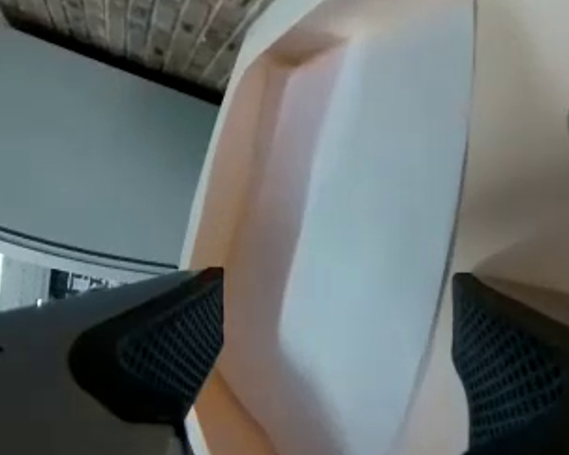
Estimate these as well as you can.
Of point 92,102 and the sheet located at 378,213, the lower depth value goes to the sheet located at 378,213.
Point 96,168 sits 69.9 cm from the camera.
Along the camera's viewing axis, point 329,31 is 15.9 cm out.
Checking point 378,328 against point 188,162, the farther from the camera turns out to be point 188,162.
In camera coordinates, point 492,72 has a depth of 8.8 cm.
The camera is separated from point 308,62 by 20.1 cm.
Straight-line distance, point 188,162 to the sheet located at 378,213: 76.8 cm.
